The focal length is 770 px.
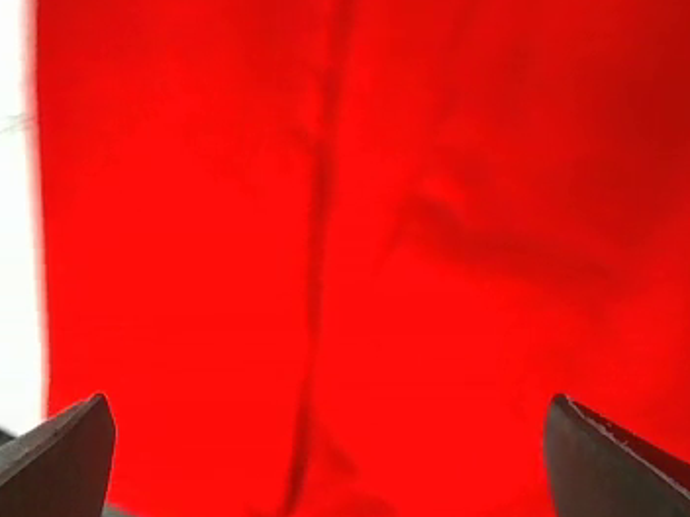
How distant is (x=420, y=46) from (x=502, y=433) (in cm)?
12.1

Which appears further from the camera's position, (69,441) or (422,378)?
(422,378)

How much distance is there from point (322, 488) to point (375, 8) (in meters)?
0.17

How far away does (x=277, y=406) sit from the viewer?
10.75 inches

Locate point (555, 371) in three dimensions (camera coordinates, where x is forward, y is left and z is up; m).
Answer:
(0.229, -0.063, -0.034)

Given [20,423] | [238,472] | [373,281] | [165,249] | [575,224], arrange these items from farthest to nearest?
1. [20,423]
2. [238,472]
3. [165,249]
4. [373,281]
5. [575,224]

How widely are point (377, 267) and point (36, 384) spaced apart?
178mm

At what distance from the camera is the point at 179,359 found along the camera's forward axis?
286 mm

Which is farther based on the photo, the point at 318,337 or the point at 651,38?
the point at 318,337

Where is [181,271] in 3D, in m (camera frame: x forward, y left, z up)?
(0.270, 0.058, -0.005)

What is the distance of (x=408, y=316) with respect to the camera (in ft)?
0.79

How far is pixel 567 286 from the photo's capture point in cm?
21.9

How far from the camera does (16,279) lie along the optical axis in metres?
0.31

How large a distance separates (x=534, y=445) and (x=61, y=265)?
185 millimetres

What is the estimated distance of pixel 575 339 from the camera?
0.22m

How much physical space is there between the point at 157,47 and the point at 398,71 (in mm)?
79

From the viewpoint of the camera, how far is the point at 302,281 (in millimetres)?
252

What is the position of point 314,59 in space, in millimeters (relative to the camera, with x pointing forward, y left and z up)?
(226, 9, 57)

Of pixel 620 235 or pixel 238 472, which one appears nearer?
pixel 620 235

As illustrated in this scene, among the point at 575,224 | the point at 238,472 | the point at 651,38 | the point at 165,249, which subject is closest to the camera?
the point at 651,38

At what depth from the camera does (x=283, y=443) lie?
0.28 metres

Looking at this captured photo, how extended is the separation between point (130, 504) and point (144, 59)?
18.7 centimetres

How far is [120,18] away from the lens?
24.5 centimetres
